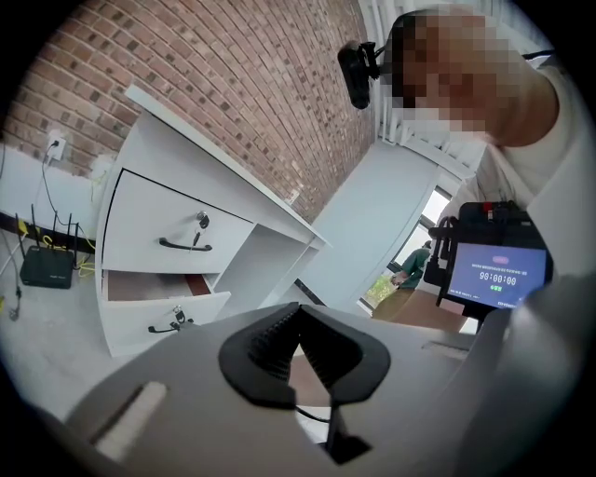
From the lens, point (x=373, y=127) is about 5.4 ft away.
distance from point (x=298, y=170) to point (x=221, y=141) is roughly 2.4 ft
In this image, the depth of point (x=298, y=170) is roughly 3.9 ft.
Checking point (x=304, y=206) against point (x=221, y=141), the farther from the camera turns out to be point (x=304, y=206).
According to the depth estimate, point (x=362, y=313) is 5.3 ft from the camera.
